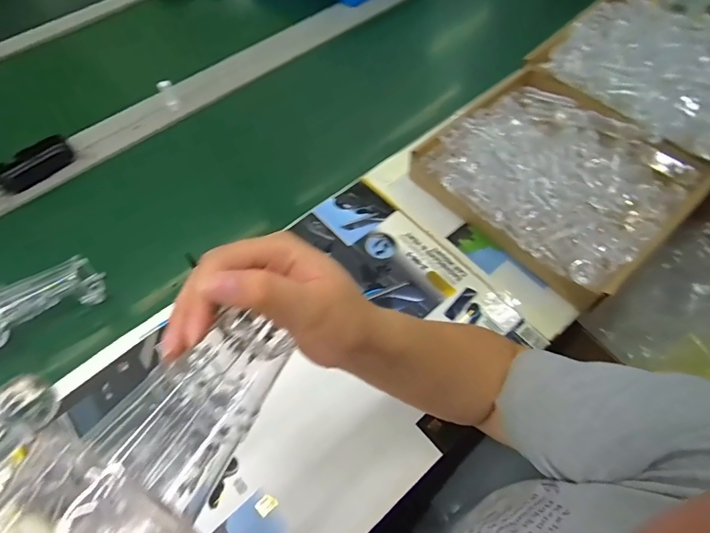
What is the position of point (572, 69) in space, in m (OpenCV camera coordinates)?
(0.348, -0.314, 0.671)

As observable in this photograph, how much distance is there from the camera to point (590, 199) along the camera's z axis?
1.806 feet

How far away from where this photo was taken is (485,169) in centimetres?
53.5

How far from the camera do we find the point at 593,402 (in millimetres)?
297

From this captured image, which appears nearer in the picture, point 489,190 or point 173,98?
point 489,190

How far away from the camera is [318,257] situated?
0.235 metres

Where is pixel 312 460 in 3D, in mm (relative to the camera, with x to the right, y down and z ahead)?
(-44, 204, 456)

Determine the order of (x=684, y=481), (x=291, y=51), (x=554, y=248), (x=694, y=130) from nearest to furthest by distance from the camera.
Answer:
(x=684, y=481)
(x=554, y=248)
(x=694, y=130)
(x=291, y=51)

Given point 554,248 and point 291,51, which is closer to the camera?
point 554,248

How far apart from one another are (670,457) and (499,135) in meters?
0.464

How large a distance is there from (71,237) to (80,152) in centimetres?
20.6

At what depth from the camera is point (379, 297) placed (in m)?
0.534

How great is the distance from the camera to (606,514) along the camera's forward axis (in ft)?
0.839

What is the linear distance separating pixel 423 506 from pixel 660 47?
763 mm

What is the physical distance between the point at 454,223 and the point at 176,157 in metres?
0.646

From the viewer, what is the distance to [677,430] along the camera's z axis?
241 mm

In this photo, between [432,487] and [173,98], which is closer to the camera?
[432,487]

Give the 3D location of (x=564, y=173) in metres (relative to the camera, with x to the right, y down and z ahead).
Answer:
(0.273, -0.121, 0.553)

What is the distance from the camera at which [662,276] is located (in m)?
0.656

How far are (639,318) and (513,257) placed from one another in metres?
0.312

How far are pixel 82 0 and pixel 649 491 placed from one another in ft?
5.078

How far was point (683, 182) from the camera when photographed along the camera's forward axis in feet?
1.815

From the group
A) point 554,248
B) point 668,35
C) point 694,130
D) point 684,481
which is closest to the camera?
point 684,481
